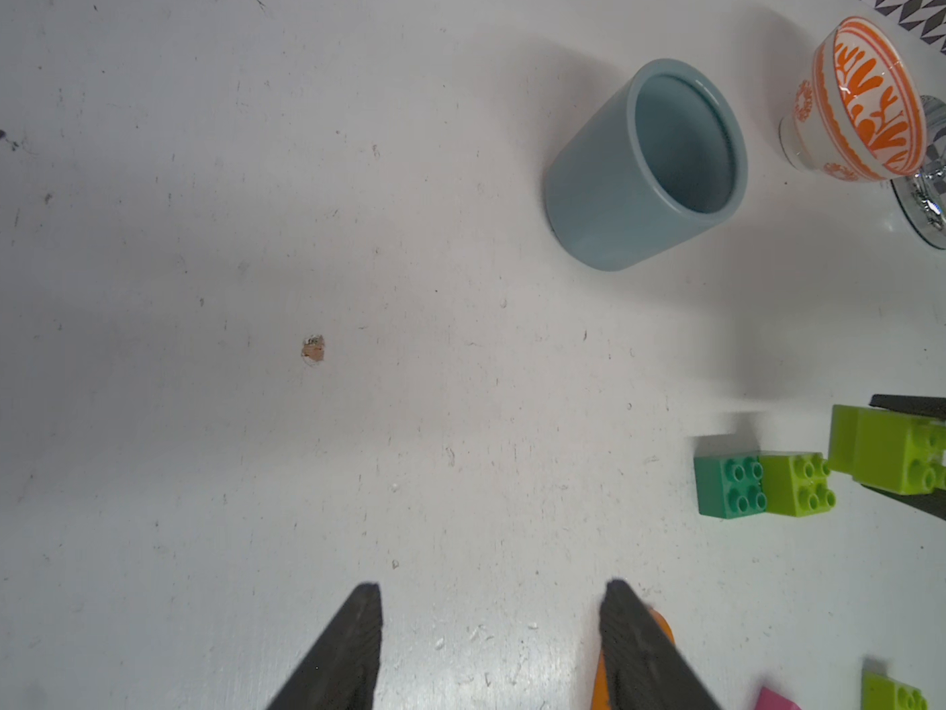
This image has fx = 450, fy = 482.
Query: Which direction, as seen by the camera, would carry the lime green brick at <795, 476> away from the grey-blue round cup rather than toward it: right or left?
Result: Right
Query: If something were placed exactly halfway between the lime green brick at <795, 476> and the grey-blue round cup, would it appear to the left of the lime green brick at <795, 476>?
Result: Yes
